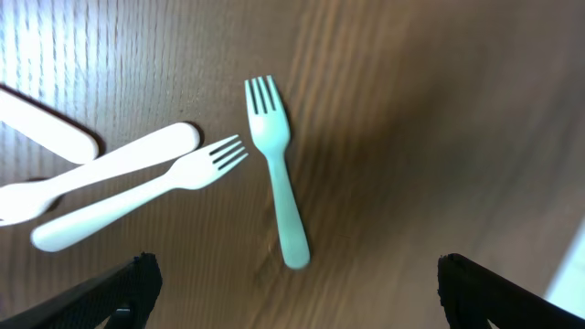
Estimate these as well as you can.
Input: Say which is nearer to the lens: point (302, 26) or point (444, 124).
Output: point (302, 26)
Input: Where along the depth axis is point (409, 137), counting from the camera? (Unit: inches) Roughly is fine. Leave out the unit.
Output: 10
Input: Which is closer: point (219, 304), point (59, 216)?
Output: point (59, 216)
Input: From the viewpoint of this shot, is point (151, 182) under 21 inches away? Answer yes or no.
Output: Yes
